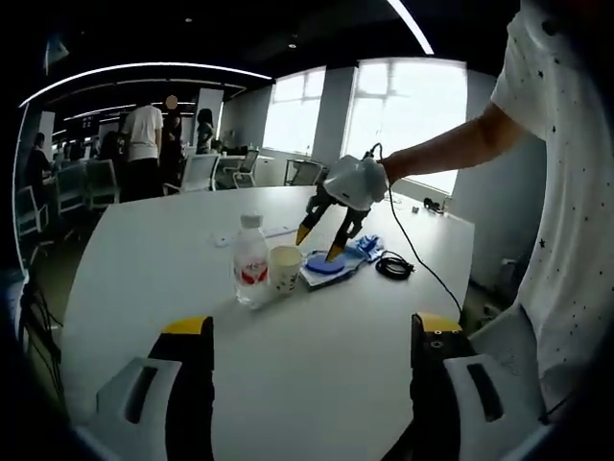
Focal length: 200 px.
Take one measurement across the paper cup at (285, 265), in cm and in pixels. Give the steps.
Actual size ≈ 9.8 cm
Edges: (285, 245), (285, 293)
Apparent size = 293 − 245 = 48 px
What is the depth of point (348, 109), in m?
2.72
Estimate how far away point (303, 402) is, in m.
0.19
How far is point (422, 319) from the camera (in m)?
0.09
